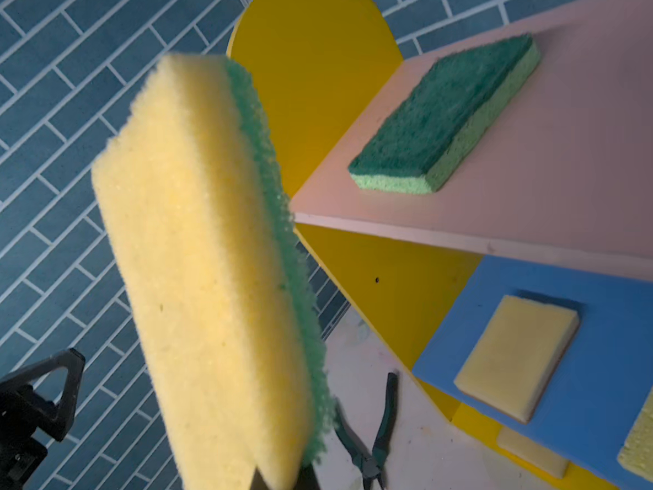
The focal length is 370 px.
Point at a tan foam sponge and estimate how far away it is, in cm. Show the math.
Location: (504, 374)
Opposite edges: (489, 405), (541, 303)
Size in pixels = sqrt((541 - 489)^2 + (405 - 303)^2) = 114 px
Physical size: about 11.8 cm
Depth = focal length * physical size / size in pixels = 370 * 11.8 / 114 = 38.3 cm
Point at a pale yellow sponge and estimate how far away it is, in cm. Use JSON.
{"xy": [188, 186], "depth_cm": 7.3}
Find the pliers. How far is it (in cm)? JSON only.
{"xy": [368, 462], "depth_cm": 56.7}
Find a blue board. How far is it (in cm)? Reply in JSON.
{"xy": [632, 315], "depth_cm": 35.6}
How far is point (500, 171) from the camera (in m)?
0.200
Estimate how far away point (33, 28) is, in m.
0.529
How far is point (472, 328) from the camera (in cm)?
45.3
